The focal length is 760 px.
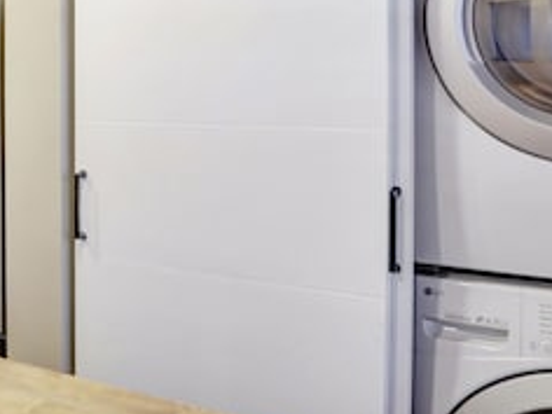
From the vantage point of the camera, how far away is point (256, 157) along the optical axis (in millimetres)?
1819

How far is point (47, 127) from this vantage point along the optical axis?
2.02 metres

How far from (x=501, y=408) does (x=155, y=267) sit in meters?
0.80

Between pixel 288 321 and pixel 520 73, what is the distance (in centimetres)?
73

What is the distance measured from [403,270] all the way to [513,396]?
12.5 inches

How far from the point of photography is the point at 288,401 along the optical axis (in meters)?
1.87

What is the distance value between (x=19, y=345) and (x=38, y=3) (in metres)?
0.97

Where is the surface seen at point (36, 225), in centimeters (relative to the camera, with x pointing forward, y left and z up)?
(207, 67, -6)

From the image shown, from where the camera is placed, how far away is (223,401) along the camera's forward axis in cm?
193

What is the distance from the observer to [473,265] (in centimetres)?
181

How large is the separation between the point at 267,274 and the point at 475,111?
0.57m

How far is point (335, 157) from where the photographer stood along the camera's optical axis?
1756mm

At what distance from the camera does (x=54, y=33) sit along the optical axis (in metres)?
1.97

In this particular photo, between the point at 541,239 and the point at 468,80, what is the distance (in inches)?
13.8

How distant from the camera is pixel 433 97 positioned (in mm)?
1787

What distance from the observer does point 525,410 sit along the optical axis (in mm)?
1768

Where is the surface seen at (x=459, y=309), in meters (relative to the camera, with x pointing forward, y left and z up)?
(1.81, -0.37, -0.21)

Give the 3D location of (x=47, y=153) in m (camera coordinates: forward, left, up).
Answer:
(2.03, 0.62, 0.14)
